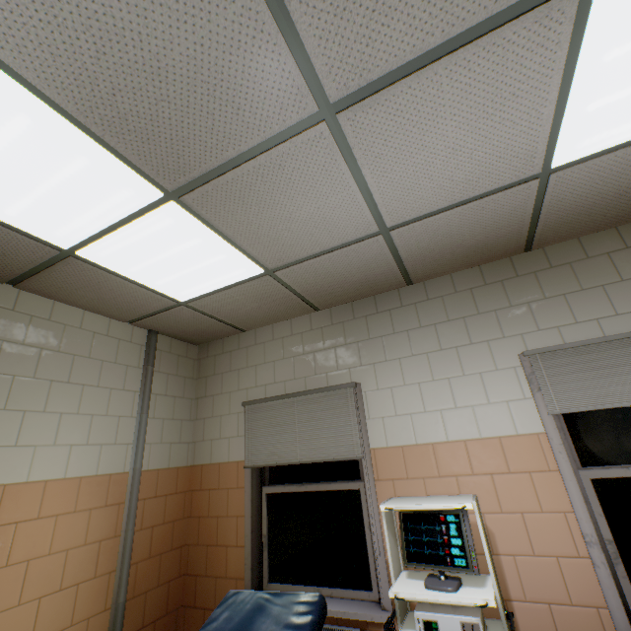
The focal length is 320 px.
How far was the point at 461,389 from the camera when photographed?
2.63 m

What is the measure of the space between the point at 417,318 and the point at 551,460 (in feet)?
4.72

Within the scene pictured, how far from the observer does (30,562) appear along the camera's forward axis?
2225mm

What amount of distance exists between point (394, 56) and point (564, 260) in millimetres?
2267

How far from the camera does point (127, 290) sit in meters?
2.73

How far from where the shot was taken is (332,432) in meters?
2.93

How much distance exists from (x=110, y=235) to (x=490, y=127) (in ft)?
7.62

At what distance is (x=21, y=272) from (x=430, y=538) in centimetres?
340

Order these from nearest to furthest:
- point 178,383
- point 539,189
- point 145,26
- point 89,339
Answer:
point 145,26 → point 539,189 → point 89,339 → point 178,383

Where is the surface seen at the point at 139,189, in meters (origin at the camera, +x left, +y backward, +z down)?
(0.98, -1.76, -0.70)

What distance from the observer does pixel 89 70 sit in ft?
4.00

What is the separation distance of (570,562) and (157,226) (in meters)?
3.44

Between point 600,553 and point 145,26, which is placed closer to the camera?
point 145,26

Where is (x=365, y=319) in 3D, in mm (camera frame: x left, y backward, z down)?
(-510, -3230, 45)

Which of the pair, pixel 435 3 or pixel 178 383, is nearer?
pixel 435 3

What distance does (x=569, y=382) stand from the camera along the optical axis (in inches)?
89.5

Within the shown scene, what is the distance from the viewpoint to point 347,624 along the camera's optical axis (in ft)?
8.07

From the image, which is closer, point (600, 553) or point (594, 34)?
point (594, 34)

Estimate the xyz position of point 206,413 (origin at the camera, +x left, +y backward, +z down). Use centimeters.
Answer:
(130, -376, 117)

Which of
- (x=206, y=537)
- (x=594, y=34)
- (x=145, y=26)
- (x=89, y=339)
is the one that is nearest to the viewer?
(x=145, y=26)

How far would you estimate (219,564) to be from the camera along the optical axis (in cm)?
308

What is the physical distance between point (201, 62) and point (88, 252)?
1622 mm

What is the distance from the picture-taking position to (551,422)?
2287mm
